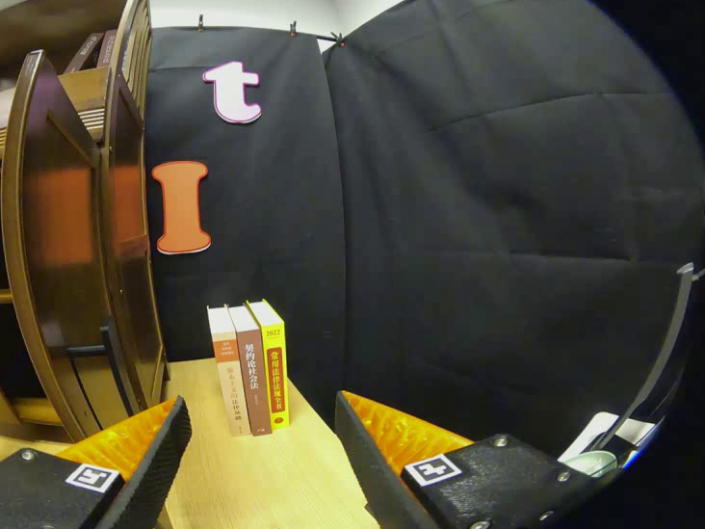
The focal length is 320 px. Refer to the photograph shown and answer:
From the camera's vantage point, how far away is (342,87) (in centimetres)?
109.5

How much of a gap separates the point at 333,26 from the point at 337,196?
3.449ft

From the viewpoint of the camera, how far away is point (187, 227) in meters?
0.893

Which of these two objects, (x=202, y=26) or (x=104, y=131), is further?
(x=202, y=26)

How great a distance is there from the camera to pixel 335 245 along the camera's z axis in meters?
1.161

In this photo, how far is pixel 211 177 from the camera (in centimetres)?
91.4

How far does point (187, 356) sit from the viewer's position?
947 mm

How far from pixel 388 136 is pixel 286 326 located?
2.779ft

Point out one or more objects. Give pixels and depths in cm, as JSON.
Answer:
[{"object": "light wood floor", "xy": [264, 489], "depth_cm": 38.6}]

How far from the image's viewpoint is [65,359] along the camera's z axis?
14.2 cm

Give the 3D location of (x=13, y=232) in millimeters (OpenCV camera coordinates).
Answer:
(-184, -20, 92)

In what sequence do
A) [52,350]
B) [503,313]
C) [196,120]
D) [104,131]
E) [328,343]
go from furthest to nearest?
[328,343] > [196,120] > [503,313] > [104,131] > [52,350]

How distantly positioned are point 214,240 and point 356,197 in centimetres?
54.5

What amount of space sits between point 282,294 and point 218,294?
23.2cm

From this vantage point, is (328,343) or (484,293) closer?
(484,293)

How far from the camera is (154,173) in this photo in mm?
793

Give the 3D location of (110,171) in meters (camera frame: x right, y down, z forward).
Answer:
(-0.336, -0.157, 0.323)

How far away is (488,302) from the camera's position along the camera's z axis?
73.3cm
